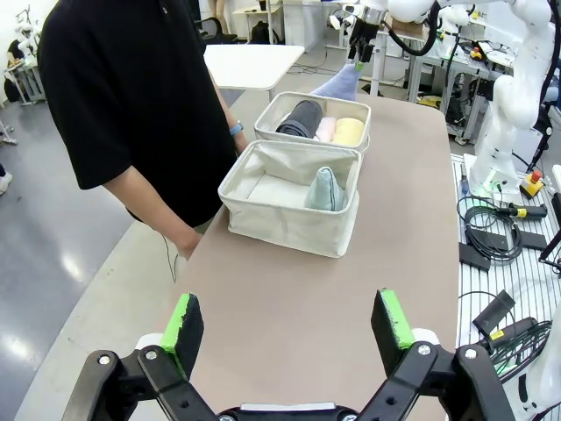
lens-to-point at (411, 138) distance - 965 mm
farther target (the point at (544, 288), the point at (334, 352)) - the point at (544, 288)
greater camera distance (the point at (85, 219), the point at (46, 154)) - the point at (46, 154)
the point at (544, 288)–the point at (31, 65) distance - 5033 mm
